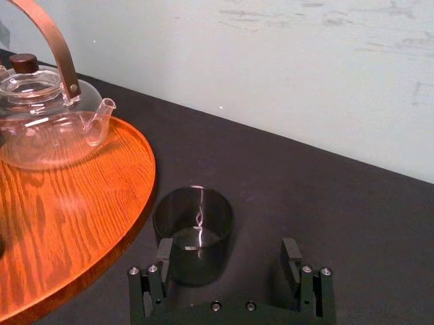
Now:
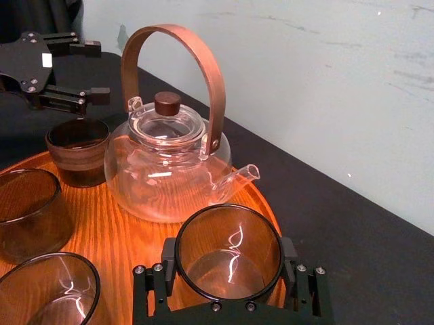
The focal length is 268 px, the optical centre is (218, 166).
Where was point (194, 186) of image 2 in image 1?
[70, 129]
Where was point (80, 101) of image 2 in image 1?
out of view
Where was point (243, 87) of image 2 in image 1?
[122, 53]
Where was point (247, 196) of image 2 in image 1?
[132, 138]
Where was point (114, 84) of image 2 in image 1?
out of view
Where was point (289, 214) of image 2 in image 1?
[169, 143]
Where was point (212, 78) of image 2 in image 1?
[46, 27]
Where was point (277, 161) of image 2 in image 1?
[162, 110]
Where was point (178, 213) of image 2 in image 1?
[64, 156]
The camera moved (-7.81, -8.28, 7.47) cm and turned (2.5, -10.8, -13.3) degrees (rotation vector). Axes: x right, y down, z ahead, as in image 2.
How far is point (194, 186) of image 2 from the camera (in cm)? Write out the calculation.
Same point in image 1: (70, 129)
Lens distortion: small
Without the rotation = (70, 129) rotated by (-2.5, 10.8, 13.3) degrees = (141, 118)
Parallax in y = 118 - 186 = -68 px
Pixels from centre = 118 - 166 = -48 px
Depth = (focal length × move down - pixels from centre × move ahead) / parallax = (268 × (-8.28) - (-48) × 7.47) / (-68) = (-2219.04 - (-358.56)) / (-68) = -1860.48 / (-68) = 27.4 cm
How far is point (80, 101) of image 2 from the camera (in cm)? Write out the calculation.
Same point in image 1: out of view, so can't triangulate
Depth by eye ≈ 26.7 cm
